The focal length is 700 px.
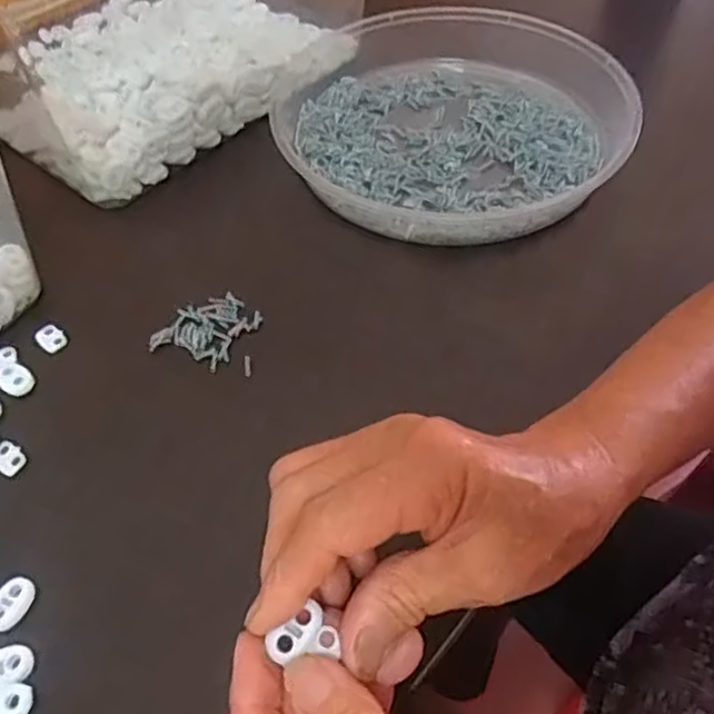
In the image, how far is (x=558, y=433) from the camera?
0.260 m

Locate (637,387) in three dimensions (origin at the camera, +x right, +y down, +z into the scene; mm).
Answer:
(112, 12, 279)

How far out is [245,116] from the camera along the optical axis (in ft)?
1.631

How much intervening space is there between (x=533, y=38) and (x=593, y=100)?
7.6cm

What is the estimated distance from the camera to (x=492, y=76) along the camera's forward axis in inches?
20.86

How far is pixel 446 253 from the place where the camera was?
419 mm

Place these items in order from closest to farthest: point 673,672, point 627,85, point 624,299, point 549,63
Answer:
point 673,672
point 624,299
point 627,85
point 549,63

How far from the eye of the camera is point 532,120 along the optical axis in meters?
0.482

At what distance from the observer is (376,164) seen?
18.24 inches

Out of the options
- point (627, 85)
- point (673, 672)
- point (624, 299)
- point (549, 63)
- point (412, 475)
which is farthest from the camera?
point (549, 63)

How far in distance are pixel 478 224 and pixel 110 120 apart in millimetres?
248

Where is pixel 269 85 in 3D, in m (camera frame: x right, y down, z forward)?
(-0.063, -0.196, 0.498)

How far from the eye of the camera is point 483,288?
0.404 metres

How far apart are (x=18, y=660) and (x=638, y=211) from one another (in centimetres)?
41.9

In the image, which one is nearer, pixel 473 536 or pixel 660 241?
pixel 473 536

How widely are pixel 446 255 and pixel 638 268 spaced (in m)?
0.119

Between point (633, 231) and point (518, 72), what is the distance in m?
0.174

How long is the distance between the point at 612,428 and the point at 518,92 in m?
0.330

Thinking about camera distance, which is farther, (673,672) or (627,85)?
(627,85)

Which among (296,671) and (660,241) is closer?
(296,671)

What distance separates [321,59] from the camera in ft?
1.784

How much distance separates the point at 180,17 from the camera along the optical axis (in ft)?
1.860

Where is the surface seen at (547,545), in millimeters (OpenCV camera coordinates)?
(62, 61, 228)
